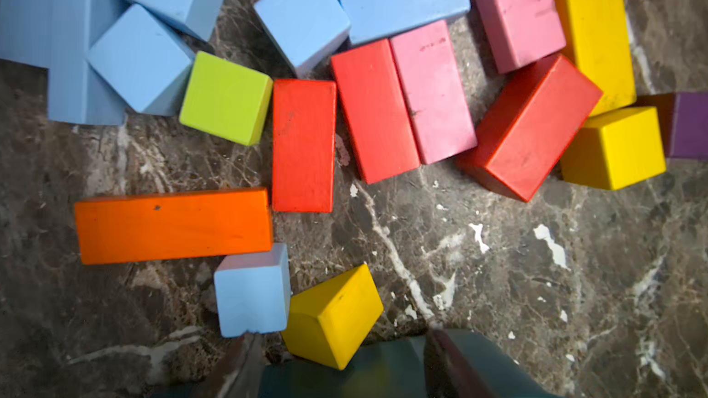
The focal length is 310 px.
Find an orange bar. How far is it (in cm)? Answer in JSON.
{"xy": [197, 224], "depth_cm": 14.9}
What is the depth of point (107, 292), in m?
0.16
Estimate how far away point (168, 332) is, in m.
0.17
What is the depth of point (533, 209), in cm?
17.7
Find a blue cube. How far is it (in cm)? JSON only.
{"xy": [304, 20], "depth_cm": 13.0}
